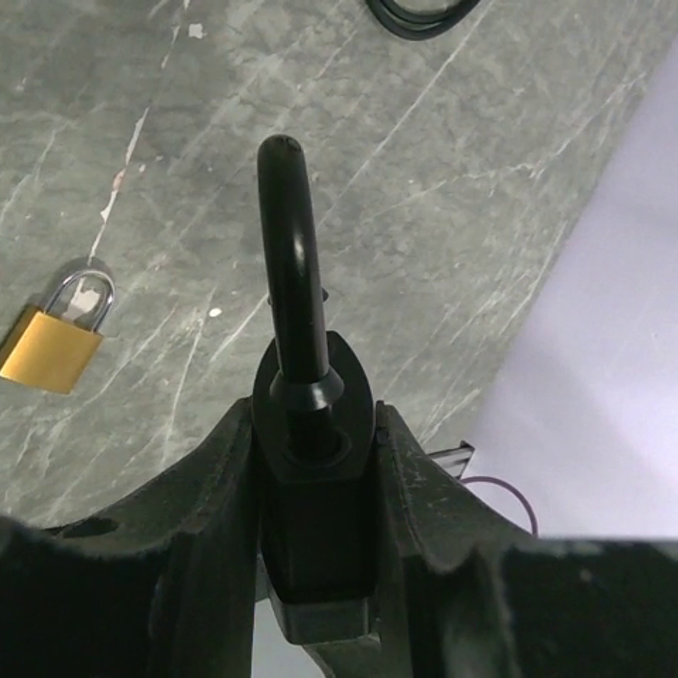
**Question:** Is the brass padlock narrower than a width of 0.07 meters?
A: No
B: Yes
**Answer:** B: Yes

**Question:** which way should the brass padlock move sideways to be horizontally centered in the image? choose one please.
A: left
B: right
**Answer:** B: right

